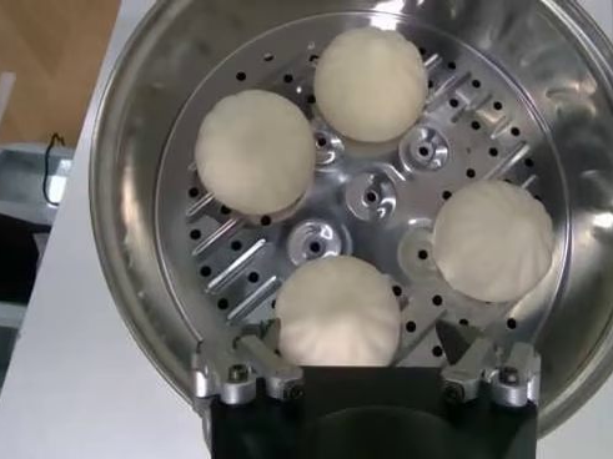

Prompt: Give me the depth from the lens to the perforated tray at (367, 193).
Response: approximately 0.281 metres

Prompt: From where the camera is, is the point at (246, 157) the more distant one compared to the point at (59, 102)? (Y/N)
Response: N

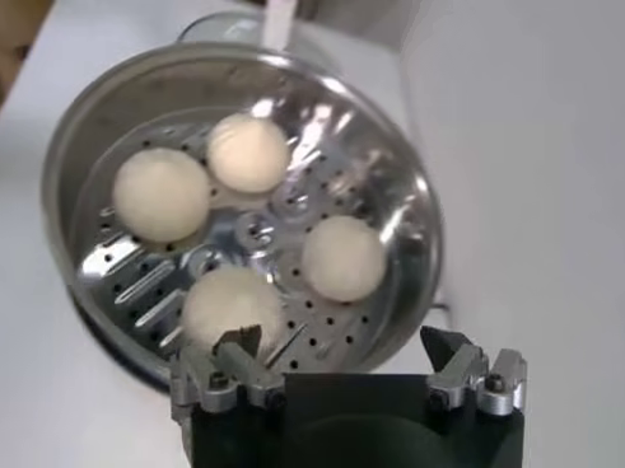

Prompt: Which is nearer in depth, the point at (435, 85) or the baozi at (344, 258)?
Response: the baozi at (344, 258)

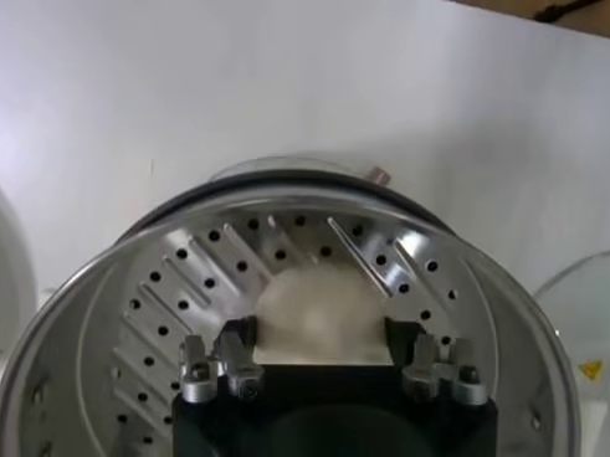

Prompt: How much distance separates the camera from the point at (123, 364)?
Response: approximately 0.264 metres

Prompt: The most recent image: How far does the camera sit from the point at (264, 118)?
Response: approximately 0.378 metres

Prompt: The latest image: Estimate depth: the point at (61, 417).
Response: approximately 0.239 metres

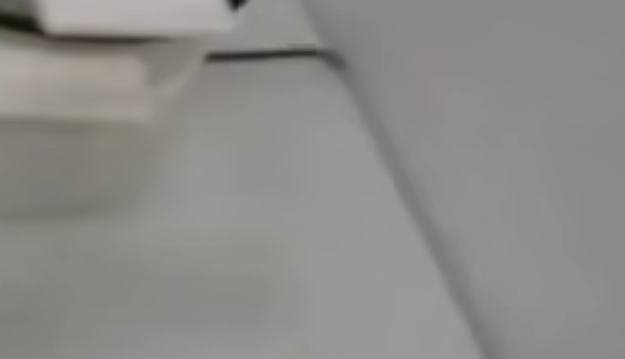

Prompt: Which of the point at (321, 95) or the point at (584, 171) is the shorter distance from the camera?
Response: the point at (584, 171)

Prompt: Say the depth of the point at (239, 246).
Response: approximately 0.491 metres

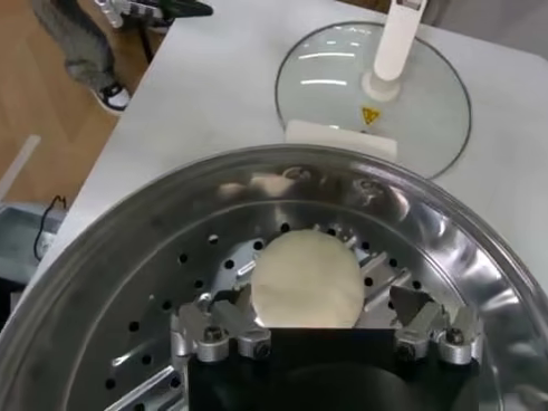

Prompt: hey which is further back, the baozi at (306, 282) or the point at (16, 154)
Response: the point at (16, 154)

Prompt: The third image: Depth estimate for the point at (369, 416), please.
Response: approximately 0.134 metres

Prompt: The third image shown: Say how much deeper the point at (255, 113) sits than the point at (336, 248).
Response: approximately 0.122 metres

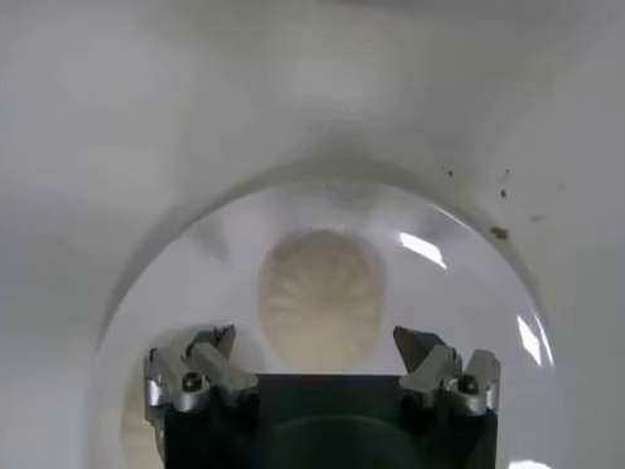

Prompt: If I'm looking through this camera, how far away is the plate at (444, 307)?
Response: approximately 0.301 metres

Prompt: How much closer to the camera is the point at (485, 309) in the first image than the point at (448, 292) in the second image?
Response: 0.330 metres

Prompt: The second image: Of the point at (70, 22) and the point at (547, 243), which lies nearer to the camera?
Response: the point at (547, 243)

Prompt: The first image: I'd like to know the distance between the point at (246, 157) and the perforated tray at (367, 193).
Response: approximately 0.087 metres

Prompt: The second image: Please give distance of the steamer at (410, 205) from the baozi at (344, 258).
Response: approximately 0.080 metres

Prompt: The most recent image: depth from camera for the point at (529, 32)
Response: approximately 0.332 metres

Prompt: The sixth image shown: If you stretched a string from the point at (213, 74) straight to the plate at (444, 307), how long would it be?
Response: approximately 0.232 metres

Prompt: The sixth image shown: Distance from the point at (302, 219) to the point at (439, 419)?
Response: approximately 0.163 metres

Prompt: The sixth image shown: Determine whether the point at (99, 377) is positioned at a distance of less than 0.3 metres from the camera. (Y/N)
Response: Y

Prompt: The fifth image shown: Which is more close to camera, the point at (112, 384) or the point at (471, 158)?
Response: the point at (112, 384)

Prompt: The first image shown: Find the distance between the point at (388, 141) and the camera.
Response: approximately 0.288 metres

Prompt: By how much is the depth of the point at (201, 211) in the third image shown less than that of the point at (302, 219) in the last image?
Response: 0.084 metres

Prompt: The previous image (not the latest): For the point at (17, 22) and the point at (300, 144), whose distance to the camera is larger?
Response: the point at (17, 22)

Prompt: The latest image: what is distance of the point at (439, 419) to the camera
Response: approximately 0.145 metres

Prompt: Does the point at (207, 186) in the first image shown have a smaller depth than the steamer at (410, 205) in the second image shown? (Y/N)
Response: Y

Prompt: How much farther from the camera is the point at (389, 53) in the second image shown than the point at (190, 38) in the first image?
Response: 0.620 metres

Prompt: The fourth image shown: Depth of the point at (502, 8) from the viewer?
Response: approximately 0.570 metres

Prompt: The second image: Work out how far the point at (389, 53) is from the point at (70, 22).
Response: approximately 0.575 metres

